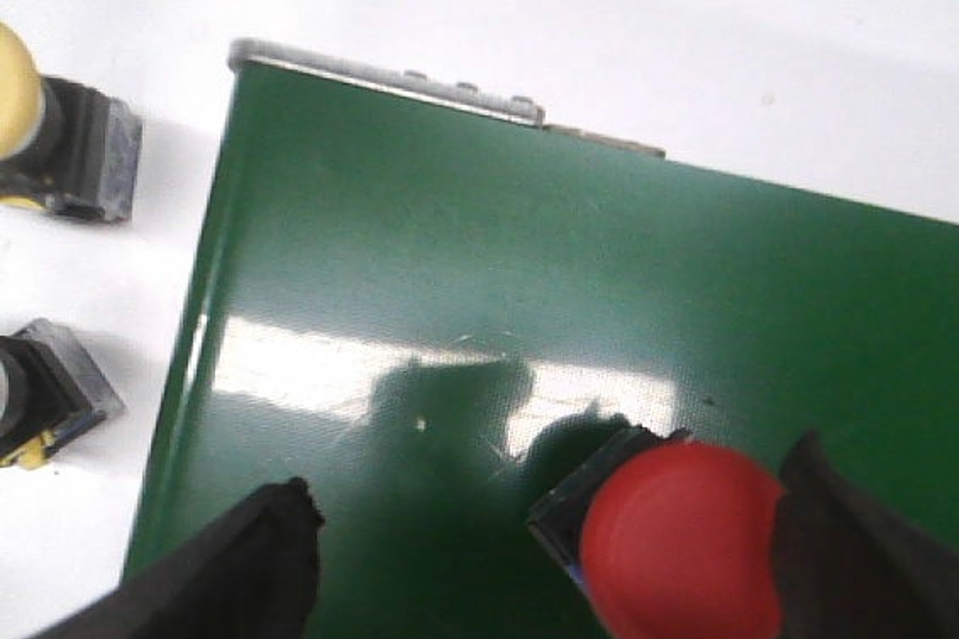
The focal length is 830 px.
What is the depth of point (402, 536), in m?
0.21
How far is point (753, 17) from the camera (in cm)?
29.3
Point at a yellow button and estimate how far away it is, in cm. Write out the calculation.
Location: (21, 83)
Endpoints: (21, 41), (21, 148)
Apparent span = 148 - 41 = 107 px
Real span: about 2.5 cm
Distance from the camera = focal length * real span / apparent span = 830 * 2.5 / 107 = 19.4 cm
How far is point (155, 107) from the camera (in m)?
0.27
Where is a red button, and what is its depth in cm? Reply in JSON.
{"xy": [675, 541], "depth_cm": 13.6}
